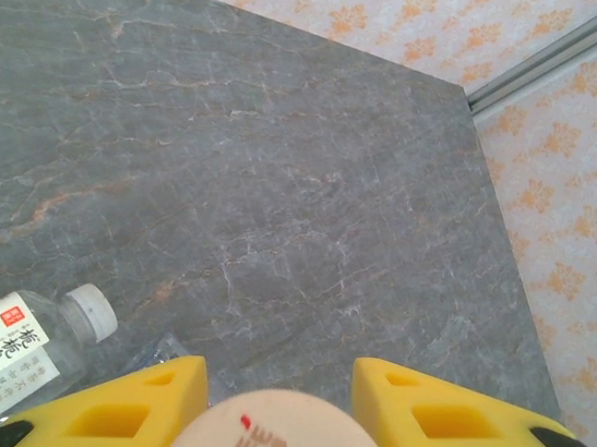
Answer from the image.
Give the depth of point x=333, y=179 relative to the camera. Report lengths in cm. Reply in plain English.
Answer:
Looks like 51.0cm.
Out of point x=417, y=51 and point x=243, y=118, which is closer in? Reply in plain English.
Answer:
Looks like point x=243, y=118.
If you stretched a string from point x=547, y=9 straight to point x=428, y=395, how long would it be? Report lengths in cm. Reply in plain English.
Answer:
I get 71.1cm.
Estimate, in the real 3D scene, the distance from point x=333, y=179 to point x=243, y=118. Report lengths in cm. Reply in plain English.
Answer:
It comes to 12.7cm.
